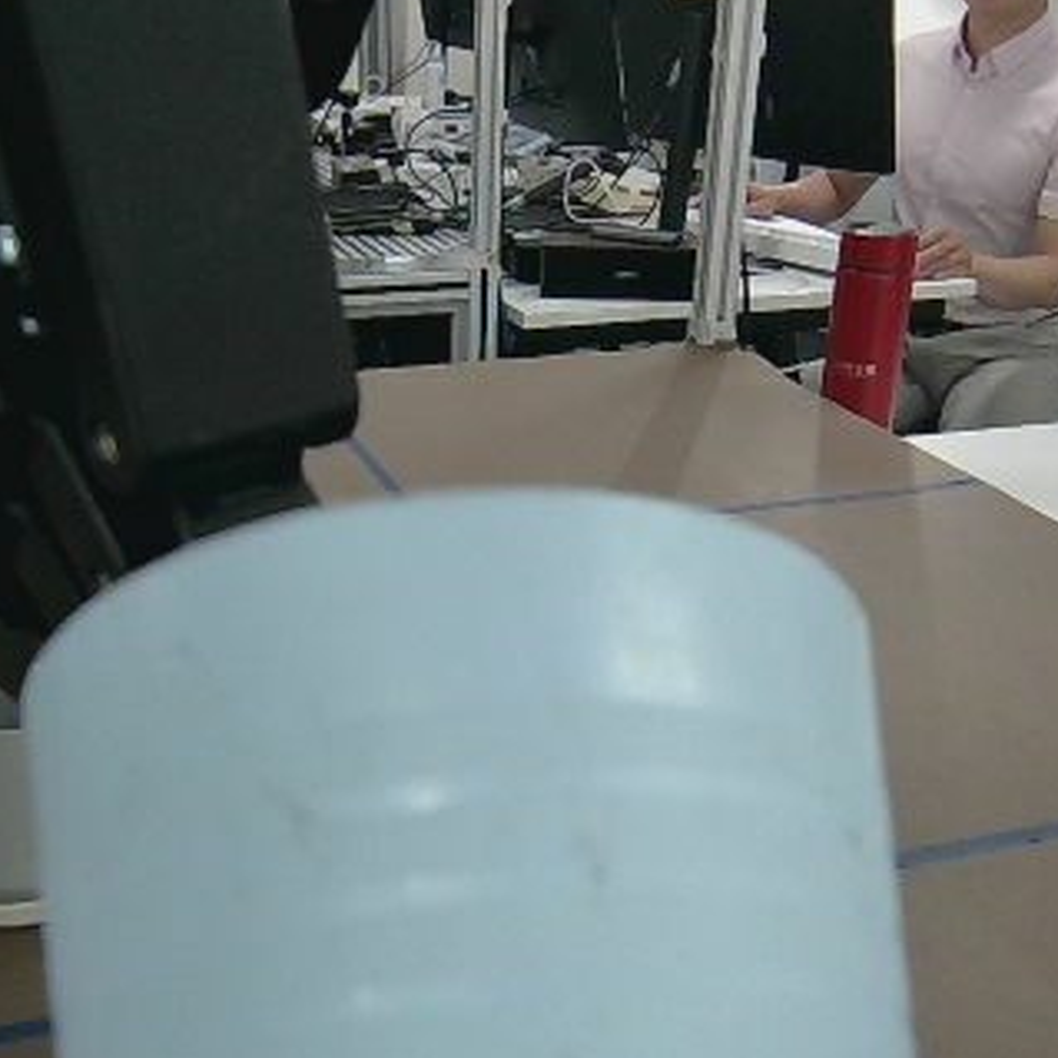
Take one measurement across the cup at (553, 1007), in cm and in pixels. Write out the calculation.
True span ≈ 7.8 cm
Endpoints: (56, 1051), (902, 977)
Span in the image = √((902 − 56)² + (1051 − 977)²) = 849 px
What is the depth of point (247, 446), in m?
0.188
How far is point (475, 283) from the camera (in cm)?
193.4
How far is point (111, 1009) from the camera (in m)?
0.132
